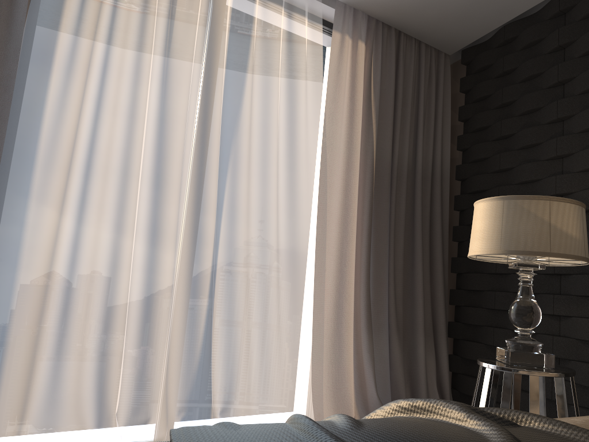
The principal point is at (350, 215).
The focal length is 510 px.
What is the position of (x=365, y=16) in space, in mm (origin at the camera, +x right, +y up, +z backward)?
(96, 1227, -3113)

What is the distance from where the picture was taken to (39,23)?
205 cm

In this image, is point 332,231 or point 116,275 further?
point 332,231

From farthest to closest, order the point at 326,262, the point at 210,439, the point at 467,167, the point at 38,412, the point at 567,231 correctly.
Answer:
the point at 467,167, the point at 326,262, the point at 38,412, the point at 567,231, the point at 210,439

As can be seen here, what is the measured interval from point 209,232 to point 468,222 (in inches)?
61.9

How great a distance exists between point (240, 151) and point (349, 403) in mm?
1432

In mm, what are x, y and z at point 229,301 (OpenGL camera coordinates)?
(-592, -417, -2474)

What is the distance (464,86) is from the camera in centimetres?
334

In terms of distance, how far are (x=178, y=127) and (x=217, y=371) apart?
1173mm

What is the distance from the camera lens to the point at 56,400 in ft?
6.59

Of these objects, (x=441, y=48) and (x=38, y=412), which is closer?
(x=38, y=412)

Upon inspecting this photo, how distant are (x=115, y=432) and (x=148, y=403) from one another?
0.52 feet

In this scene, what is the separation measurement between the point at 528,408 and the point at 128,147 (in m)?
2.26

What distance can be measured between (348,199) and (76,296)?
1.43 metres

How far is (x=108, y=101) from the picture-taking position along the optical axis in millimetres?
2169

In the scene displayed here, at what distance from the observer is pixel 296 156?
274 centimetres

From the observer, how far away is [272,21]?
270cm

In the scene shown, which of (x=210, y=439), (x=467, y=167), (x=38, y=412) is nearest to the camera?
(x=210, y=439)

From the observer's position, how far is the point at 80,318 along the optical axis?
206 centimetres

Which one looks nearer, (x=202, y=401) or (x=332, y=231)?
(x=202, y=401)

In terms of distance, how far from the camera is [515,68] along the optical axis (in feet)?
9.72

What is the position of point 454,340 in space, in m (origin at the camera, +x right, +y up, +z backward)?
(0.64, -0.78, -3.14)

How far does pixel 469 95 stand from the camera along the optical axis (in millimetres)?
3312
